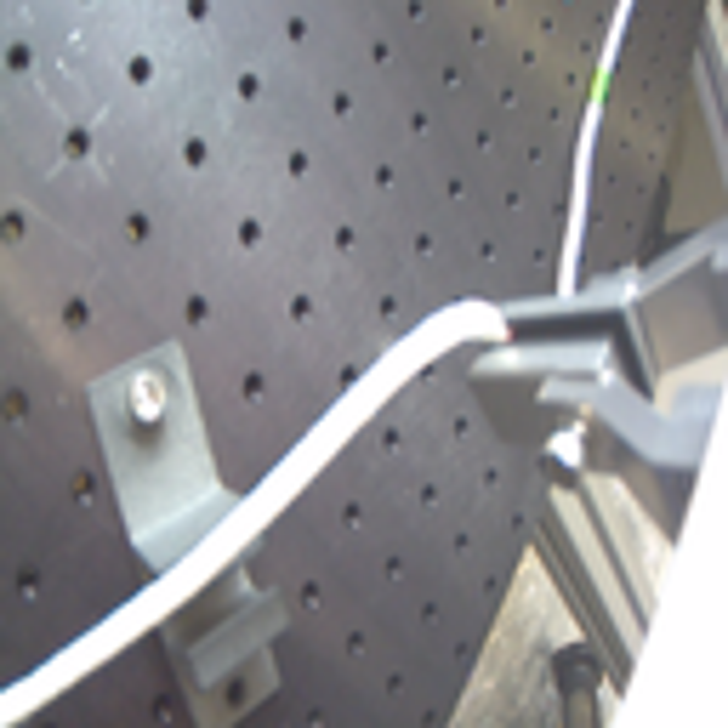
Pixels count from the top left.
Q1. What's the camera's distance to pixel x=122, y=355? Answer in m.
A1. Roughly 0.148 metres.

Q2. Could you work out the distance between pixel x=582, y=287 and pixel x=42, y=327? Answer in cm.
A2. Roughly 23.2 centimetres.

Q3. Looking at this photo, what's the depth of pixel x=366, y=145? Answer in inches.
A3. Roughly 7.7 inches.

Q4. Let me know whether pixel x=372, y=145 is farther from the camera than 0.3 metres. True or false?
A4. False.

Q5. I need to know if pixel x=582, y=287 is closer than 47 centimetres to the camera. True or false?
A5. True.

